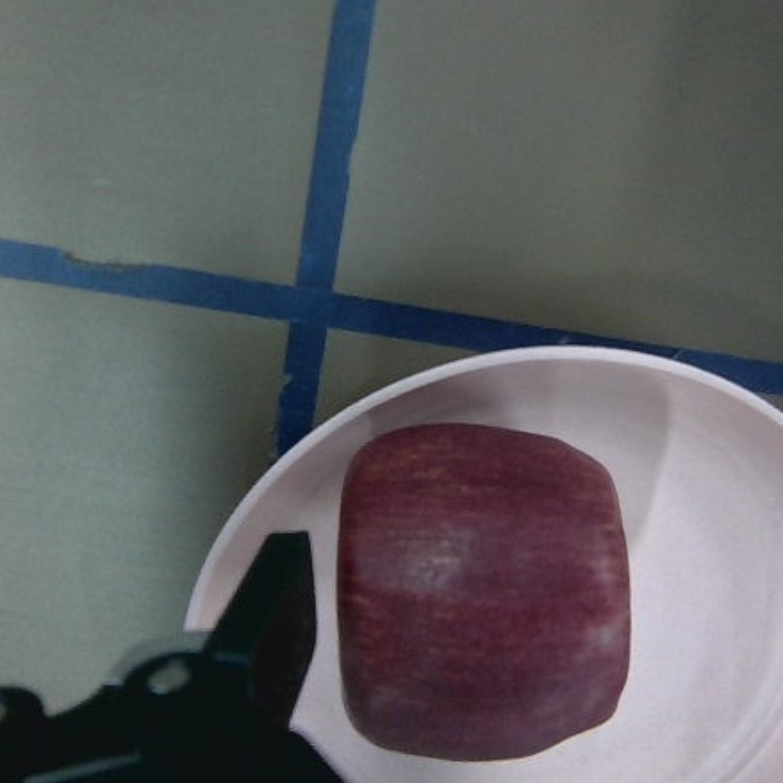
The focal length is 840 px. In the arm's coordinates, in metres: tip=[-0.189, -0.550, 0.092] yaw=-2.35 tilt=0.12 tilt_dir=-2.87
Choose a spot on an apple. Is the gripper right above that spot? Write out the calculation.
Apple: at (484, 564)
Going straight down, the gripper lands at: (554, 529)
Offset right in the image ≈ -0.014 m
Offset up in the image ≈ -0.004 m
Image right, in the arm's axes = (cos(yaw), sin(yaw)) = (cos(-2.35), sin(-2.35)) = (-0.703, -0.711)
Image up, in the arm's axes = (-sin(yaw), cos(yaw)) = (0.711, -0.703)
Move = offset right * image right + offset up * image up = -0.014 * (-0.703, -0.711) + (-0.004) * (0.711, -0.703) = (0.007, 0.013) m
New position = tip + move = (-0.189, -0.550) + (0.007, 0.013) = (-0.182, -0.537) m
Length of the move = sqrt(0.007^2 + 0.013^2) = 0.015 m
Lined up (within 0.02 m)? 0.015 < 0.02, so yes
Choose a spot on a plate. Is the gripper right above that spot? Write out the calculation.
Plate: at (733, 698)
Going straight down, the gripper lands at: (554, 529)
Offset right in the image ≈ 0.065 m
Offset up in the image ≈ -0.094 m
Image right, in the arm's axes = (cos(yaw), sin(yaw)) = (cos(-2.35), sin(-2.35)) = (-0.703, -0.711)
Image up, in the arm's axes = (-sin(yaw), cos(yaw)) = (0.711, -0.703)
Move = offset right * image right + offset up * image up = 0.065 * (-0.703, -0.711) + (-0.094) * (0.711, -0.703) = (-0.113, 0.020) m
New position = tip + move = (-0.189, -0.550) + (-0.113, 0.020) = (-0.302, -0.530) m
Length of the move = sqrt((-0.113)^2 + 0.020^2) = 0.115 m
Lined up (within 0.02 m)? 0.115 >= 0.02, so no
